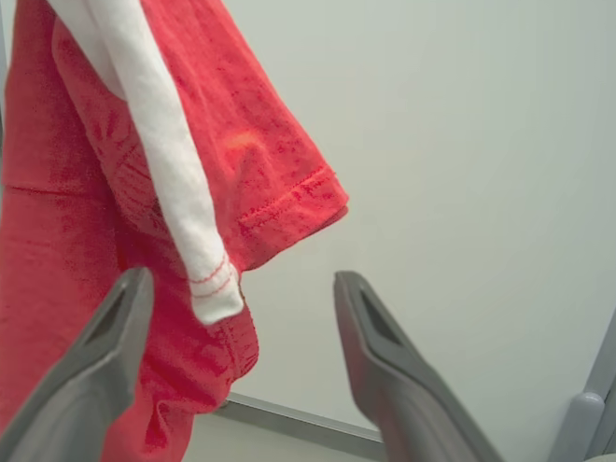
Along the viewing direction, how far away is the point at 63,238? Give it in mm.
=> about 141 mm
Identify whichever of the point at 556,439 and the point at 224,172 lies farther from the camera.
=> the point at 556,439
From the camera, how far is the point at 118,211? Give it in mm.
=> about 155 mm
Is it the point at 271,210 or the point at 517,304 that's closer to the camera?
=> the point at 271,210
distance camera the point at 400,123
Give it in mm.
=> about 635 mm
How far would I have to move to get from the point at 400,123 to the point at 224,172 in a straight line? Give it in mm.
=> about 516 mm
